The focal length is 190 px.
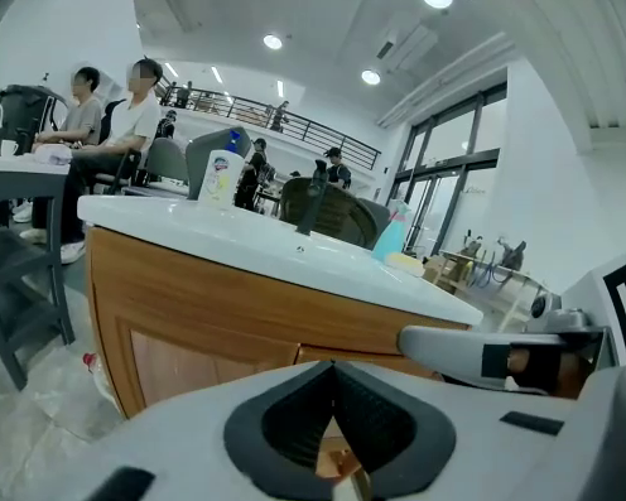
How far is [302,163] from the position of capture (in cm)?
587.8

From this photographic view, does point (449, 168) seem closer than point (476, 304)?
No

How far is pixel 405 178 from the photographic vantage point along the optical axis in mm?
4768

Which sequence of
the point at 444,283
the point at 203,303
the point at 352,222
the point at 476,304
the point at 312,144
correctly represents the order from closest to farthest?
the point at 203,303
the point at 352,222
the point at 476,304
the point at 444,283
the point at 312,144

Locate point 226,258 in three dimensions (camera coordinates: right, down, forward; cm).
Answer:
(-8.4, 0.7, 17.9)

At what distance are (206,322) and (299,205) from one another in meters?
0.711

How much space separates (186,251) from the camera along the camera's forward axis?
0.172m

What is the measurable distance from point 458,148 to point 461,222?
5.820ft

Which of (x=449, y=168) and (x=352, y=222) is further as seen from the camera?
(x=449, y=168)

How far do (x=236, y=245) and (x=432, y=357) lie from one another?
0.183 meters

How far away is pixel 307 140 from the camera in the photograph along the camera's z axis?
5.868 meters

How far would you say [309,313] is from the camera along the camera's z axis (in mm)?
202

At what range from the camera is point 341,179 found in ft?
8.536

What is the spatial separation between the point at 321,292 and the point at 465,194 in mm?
3924

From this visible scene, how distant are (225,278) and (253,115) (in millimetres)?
7161

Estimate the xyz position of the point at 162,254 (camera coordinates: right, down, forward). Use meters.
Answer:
(-0.153, 0.001, 0.168)

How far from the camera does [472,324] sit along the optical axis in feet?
0.813

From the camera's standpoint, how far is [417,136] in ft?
15.560

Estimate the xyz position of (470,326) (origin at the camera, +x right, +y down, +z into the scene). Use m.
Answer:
(0.269, 0.127, 0.249)

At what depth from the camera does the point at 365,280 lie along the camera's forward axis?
0.204m

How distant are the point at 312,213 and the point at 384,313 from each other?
349 mm

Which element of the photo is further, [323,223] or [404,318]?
[323,223]

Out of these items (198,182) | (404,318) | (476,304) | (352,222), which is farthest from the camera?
(476,304)
